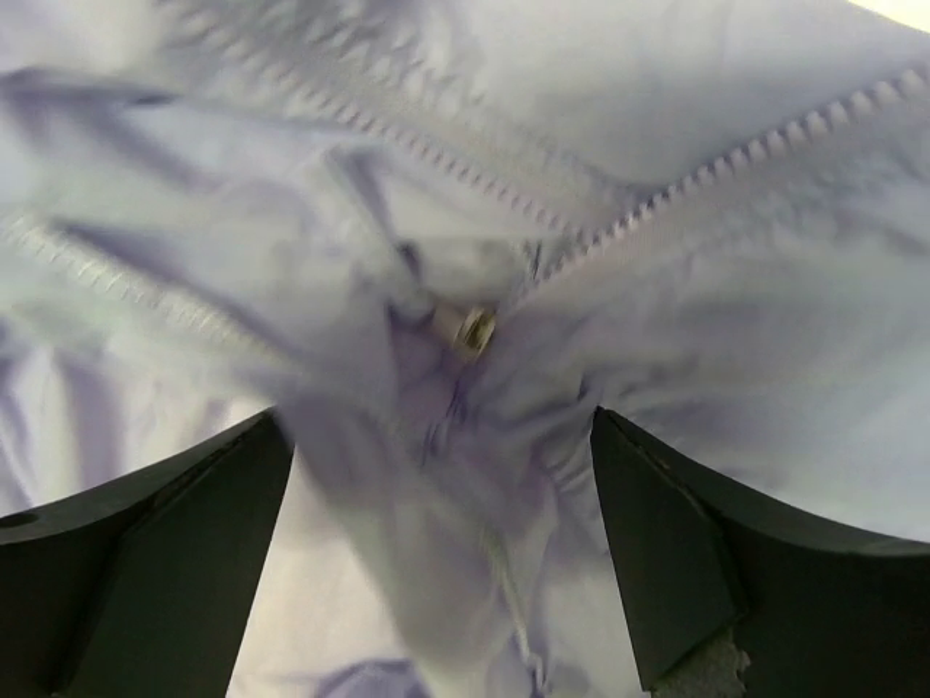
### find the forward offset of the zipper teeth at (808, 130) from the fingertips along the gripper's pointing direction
36 millimeters

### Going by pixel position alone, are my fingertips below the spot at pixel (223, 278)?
yes

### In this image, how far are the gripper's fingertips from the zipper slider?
25 millimeters

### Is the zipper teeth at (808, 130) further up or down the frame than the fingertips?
up

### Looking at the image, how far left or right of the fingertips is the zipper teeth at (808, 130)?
right 82 millimeters

